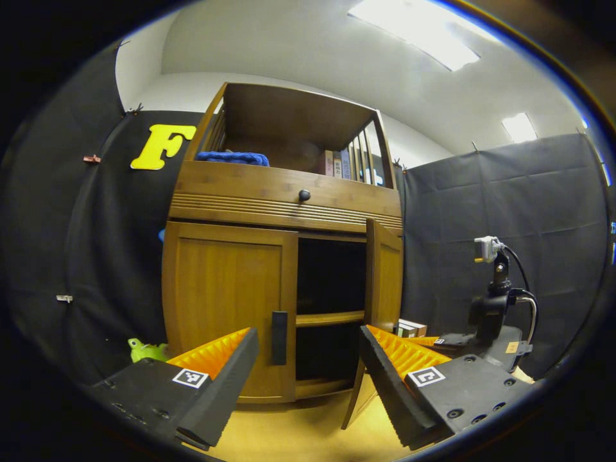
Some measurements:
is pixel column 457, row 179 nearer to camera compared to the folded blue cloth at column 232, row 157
no
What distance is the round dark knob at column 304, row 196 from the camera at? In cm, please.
44.2
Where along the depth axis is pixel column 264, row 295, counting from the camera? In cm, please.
39.2
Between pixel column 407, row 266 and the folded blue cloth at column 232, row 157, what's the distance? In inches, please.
48.4
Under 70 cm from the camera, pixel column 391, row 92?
no
